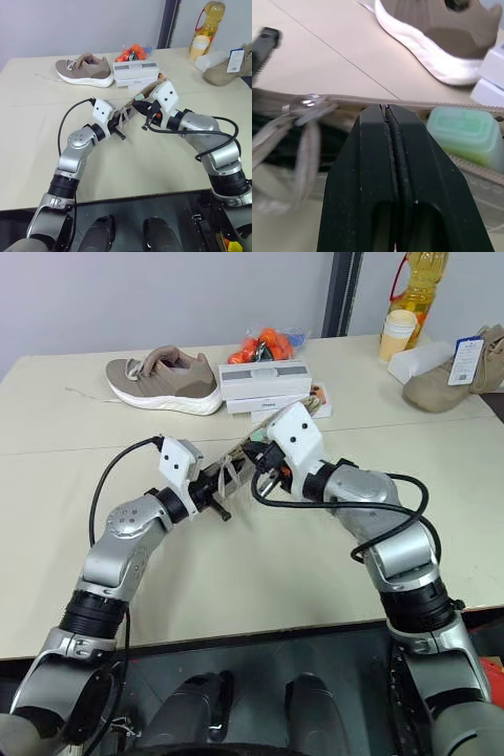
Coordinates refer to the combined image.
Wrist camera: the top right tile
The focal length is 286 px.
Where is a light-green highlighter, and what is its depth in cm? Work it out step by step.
Location: (466, 133)
Edge pixels: (465, 159), (483, 111)
Size in the image = √((483 - 465)² + (159 - 111)²) = 51 px
Real size ≈ 2.0 cm
Distance = focal length · real size / size in the image = 286 · 2.0 / 51 = 11.2 cm
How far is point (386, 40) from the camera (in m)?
0.457
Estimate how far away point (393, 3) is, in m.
0.459
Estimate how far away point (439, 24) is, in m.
0.380
